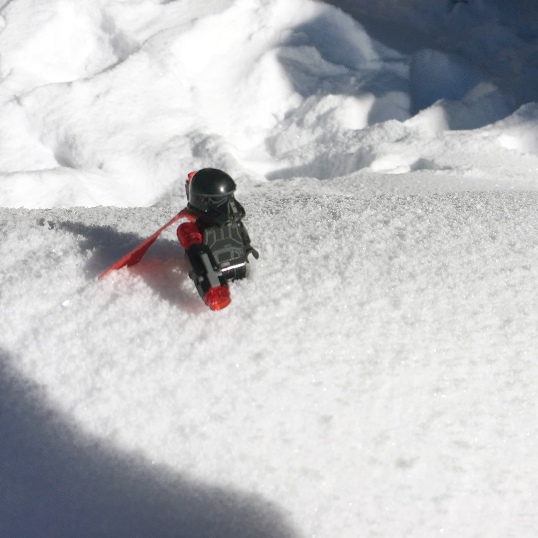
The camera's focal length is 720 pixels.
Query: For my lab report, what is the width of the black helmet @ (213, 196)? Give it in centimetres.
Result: around 1 cm
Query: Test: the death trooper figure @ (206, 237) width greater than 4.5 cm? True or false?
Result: false
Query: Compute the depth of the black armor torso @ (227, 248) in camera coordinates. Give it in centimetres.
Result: around 17 cm
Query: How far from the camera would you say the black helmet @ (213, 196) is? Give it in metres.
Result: around 0.17 m
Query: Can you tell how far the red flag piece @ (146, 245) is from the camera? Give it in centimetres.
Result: around 18 cm
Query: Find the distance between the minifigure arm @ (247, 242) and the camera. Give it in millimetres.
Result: around 177 mm
